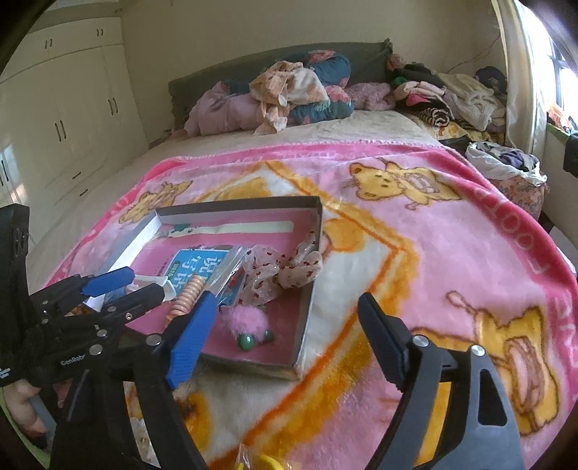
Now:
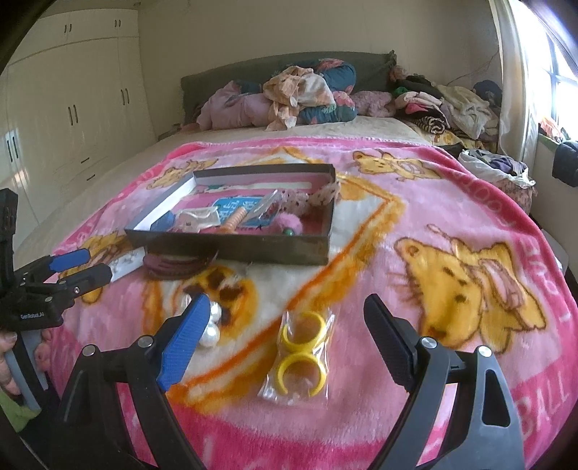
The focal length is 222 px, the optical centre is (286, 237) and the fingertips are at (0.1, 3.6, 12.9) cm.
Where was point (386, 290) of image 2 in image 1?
[373, 431]
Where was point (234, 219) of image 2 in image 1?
[186, 298]
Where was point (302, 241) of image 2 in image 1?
[260, 367]
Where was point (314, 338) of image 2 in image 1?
out of view
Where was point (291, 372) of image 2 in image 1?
out of view
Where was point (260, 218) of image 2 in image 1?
[219, 293]
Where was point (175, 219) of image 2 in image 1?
[125, 290]
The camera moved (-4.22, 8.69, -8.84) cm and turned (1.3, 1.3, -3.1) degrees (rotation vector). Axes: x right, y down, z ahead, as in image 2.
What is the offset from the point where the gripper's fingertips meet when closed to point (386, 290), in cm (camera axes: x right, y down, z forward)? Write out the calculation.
Same point in image 1: (373, 431)
Lens distortion: too large to triangulate
Estimated depth ≈ 18.7 cm
Right of the camera ≈ 9.2 cm
Down from the camera ≈ 4.9 cm
From the fingertips = (right, down, depth) - fingertips = (9.2, 4.9, 18.7) - (0.1, 3.6, 12.9) = (9.1, 1.3, 5.8) cm
Between the fingers? no
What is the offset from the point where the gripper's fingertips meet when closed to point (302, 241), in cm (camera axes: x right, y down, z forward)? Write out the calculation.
Same point in image 1: (260, 367)
Lens distortion: too large to triangulate
Estimated depth ≈ 21.8 cm
Right of the camera = (x - centre x) × depth / focal length = (302 - 286) × 21.8 / 222 = 1.6 cm
Down from the camera = (y - centre y) × depth / focal length = (241 - 237) × 21.8 / 222 = 0.4 cm
From the fingertips = (right, down, depth) - fingertips = (1.6, 0.4, 21.8) - (0.1, 3.6, 12.9) = (1.5, -3.2, 8.9) cm
Between the fingers? no
